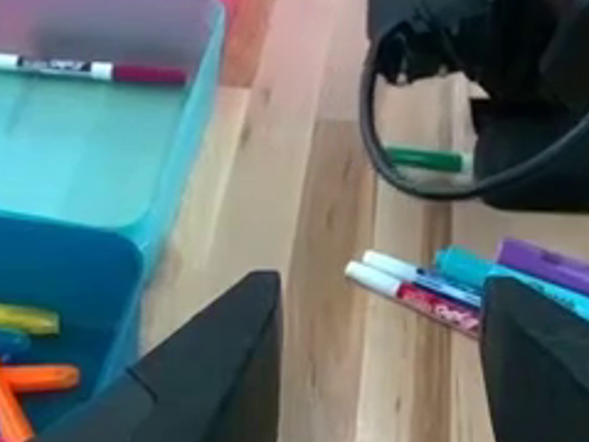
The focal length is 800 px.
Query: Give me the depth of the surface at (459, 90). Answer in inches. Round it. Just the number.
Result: 21
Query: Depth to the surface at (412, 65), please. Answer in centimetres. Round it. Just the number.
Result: 37
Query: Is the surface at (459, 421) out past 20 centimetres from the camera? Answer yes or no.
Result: yes
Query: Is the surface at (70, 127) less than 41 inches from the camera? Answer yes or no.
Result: yes
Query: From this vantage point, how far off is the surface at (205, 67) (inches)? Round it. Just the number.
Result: 18
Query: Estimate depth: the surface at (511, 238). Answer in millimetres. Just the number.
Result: 433
